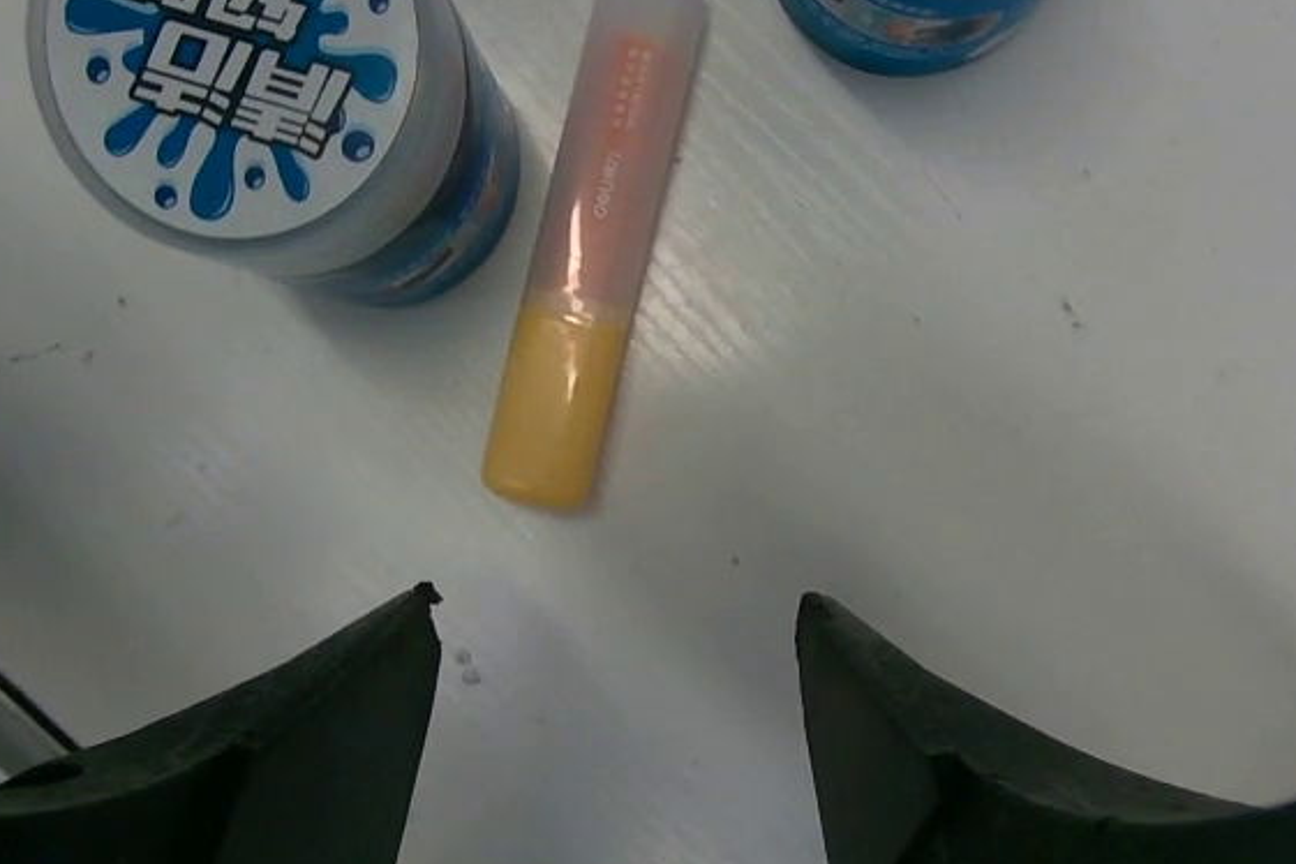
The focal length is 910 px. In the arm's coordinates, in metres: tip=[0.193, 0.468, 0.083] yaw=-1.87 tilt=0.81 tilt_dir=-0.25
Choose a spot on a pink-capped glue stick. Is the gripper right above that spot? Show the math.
Pink-capped glue stick: at (636, 72)
Going straight down, the gripper lands at: (642, 566)
Gap right in the picture ≈ 0.001 m
Gap up in the picture ≈ 0.107 m
Picture right, in the arm's axes = (cos(yaw), sin(yaw)) = (cos(-1.87), sin(-1.87)) = (-0.295, -0.956)
Picture up, in the arm's axes = (-sin(yaw), cos(yaw)) = (0.956, -0.295)
Move = gap right × picture right + gap up × picture up = 0.001 × (-0.295, -0.956) + 0.107 × (0.956, -0.295) = (0.102, -0.033) m
New position = tip + move = (0.193, 0.468) + (0.102, -0.033) = (0.295, 0.435) m
Distance to move = √(0.102² + (-0.033)²) = 0.107 m
Lined up (within 0.02 m)? 0.107 ≥ 0.02, so no
